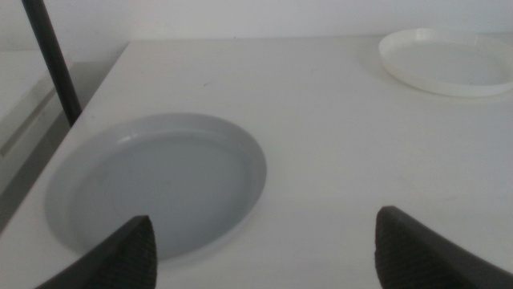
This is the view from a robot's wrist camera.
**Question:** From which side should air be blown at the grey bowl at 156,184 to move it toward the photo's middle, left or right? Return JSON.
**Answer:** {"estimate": "left"}

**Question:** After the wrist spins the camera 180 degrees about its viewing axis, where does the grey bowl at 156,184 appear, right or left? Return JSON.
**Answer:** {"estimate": "right"}

